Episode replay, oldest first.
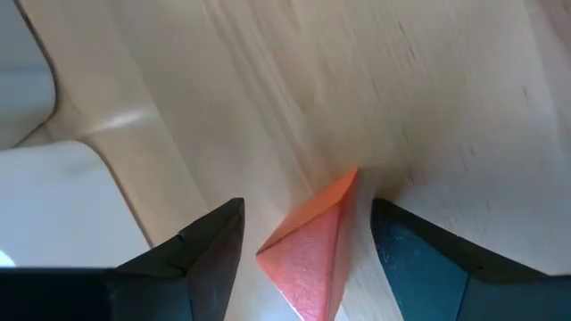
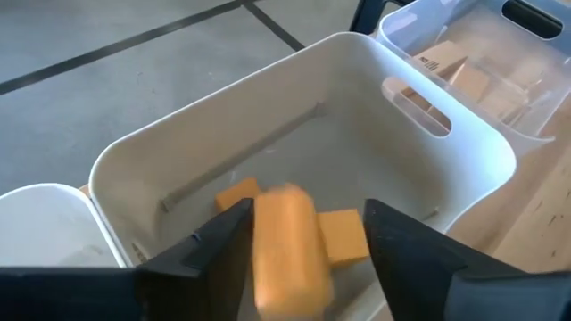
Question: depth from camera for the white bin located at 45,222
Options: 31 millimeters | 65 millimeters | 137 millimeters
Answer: 137 millimeters

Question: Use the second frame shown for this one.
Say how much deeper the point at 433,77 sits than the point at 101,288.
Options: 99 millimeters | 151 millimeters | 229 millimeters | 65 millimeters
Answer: 151 millimeters

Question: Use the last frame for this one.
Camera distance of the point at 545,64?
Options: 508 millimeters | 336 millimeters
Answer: 336 millimeters

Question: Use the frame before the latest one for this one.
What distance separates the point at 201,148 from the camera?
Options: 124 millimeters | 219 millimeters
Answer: 124 millimeters

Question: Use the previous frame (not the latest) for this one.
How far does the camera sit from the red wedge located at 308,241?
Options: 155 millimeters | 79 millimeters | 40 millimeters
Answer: 79 millimeters

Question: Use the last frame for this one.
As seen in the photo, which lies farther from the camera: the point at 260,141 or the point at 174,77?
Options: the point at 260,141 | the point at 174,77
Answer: the point at 174,77

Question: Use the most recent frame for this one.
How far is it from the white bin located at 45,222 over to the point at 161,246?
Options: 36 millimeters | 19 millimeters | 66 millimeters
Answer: 66 millimeters

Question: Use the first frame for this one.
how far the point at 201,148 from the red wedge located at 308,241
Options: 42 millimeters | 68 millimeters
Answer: 68 millimeters

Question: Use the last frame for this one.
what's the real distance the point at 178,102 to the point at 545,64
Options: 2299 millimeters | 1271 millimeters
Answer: 1271 millimeters

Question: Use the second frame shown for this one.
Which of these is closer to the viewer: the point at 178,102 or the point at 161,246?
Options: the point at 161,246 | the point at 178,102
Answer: the point at 161,246

